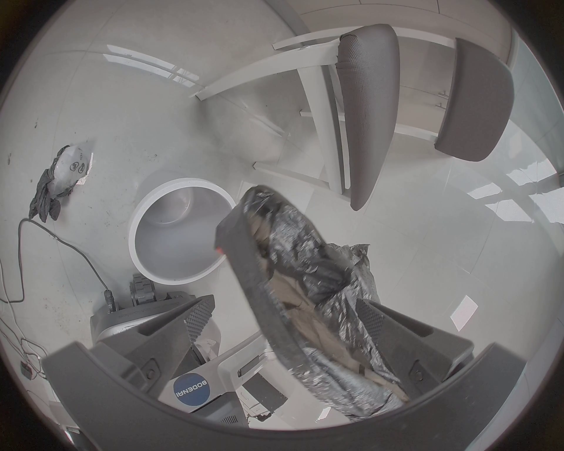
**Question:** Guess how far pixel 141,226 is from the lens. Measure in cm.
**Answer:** 33.7

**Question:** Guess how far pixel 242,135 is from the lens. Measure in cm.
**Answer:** 49.4

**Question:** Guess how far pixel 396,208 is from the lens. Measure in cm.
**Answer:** 77.1

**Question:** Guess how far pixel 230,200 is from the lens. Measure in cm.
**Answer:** 30.4

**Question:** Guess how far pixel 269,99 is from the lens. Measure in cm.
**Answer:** 48.5

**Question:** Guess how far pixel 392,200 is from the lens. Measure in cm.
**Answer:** 78.4

